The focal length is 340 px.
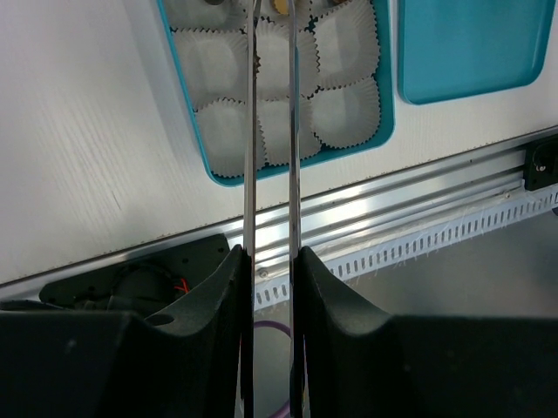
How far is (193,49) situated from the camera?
282 millimetres

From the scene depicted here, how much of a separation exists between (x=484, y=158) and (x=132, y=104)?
1.387 feet

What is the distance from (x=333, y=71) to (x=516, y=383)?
0.329 meters

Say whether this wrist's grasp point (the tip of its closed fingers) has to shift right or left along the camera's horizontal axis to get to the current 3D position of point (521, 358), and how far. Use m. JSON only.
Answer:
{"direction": "right", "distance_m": 0.026}

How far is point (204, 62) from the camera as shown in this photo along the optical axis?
0.288m

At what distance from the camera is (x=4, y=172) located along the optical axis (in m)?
0.305

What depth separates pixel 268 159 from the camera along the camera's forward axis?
1.086 ft

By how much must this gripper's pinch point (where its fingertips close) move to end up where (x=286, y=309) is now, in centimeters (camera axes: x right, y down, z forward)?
(1.2, 11.0, 29.5)

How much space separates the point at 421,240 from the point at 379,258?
64mm

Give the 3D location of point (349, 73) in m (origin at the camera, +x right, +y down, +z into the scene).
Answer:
(0.067, -0.132, 0.328)

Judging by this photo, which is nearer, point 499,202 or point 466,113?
point 466,113

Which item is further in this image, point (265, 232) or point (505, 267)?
point (505, 267)

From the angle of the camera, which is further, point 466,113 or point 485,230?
point 485,230

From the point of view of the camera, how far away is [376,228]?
436mm

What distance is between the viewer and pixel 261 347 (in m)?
0.454

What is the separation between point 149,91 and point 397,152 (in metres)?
0.277

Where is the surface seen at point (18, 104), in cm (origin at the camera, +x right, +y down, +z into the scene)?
(-22.3, -9.0, 28.9)

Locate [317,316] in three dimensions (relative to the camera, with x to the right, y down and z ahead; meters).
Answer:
(0.009, 0.026, 0.085)

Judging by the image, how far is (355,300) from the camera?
3.54 inches

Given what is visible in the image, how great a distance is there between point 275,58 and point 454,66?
0.216 meters

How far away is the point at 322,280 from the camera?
104 mm

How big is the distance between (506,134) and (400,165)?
0.156 meters

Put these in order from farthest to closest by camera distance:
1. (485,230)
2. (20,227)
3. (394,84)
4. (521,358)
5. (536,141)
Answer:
(485,230), (536,141), (394,84), (20,227), (521,358)

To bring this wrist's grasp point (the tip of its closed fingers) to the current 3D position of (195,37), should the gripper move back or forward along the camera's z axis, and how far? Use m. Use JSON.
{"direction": "forward", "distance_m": 0.130}

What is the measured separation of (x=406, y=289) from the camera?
19.23 inches

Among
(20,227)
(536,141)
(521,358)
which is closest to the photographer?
(521,358)

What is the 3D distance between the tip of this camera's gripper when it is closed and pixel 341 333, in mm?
94
